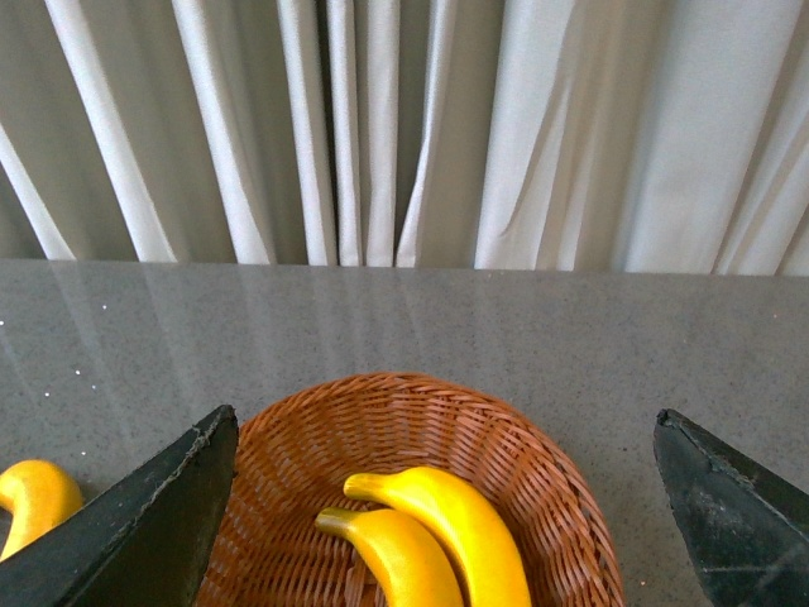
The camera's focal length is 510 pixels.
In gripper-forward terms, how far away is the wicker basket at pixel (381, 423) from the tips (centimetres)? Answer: 19.9 cm
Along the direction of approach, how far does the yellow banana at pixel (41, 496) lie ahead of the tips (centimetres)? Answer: 13.9 cm
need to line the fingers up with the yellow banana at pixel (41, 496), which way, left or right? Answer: left
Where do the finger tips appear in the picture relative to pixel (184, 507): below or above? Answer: above
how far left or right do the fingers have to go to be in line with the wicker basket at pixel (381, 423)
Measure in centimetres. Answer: 2.6 cm left
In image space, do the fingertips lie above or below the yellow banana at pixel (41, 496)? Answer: above
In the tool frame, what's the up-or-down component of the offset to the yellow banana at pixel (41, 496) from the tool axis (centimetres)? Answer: 19.3 cm down
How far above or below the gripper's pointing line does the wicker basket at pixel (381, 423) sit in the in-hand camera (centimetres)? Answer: 18.4 cm down
